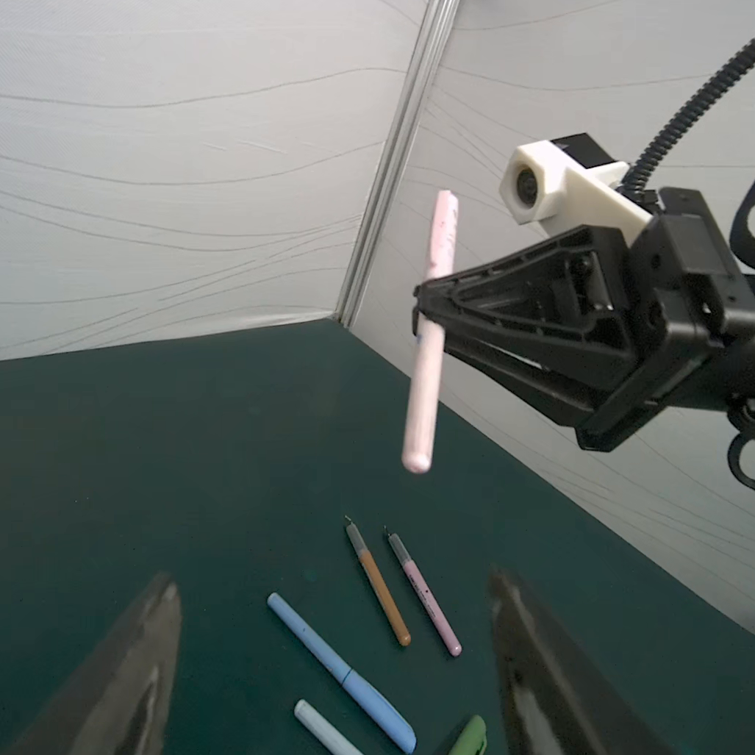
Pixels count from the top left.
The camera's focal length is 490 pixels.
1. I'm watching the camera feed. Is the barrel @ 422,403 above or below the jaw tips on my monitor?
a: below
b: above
b
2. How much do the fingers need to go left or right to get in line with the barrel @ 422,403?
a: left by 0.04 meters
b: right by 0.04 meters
b
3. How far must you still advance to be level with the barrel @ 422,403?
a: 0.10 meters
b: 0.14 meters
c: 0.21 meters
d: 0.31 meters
a
